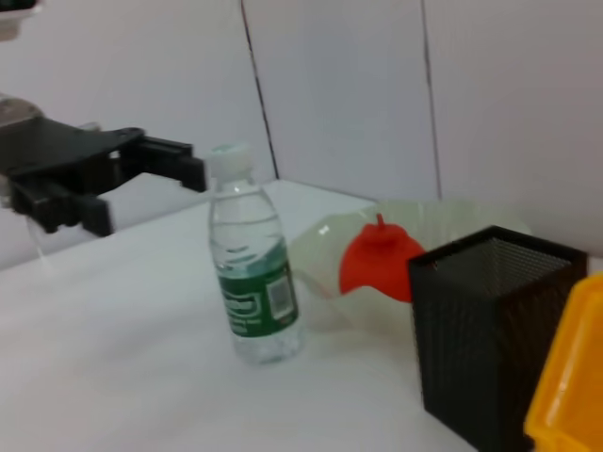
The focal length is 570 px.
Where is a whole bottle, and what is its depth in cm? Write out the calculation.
Location: (254, 292)
Edges: (227, 145), (271, 362)
Size in the image = √((271 − 227)² + (362 − 145)²) = 221 px
True size ≈ 17.7 cm
Depth = focal length × true size / size in the image = 570 × 17.7 / 221 = 45.7 cm
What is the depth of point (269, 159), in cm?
101.0
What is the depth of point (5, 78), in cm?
78.0
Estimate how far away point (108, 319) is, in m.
0.603
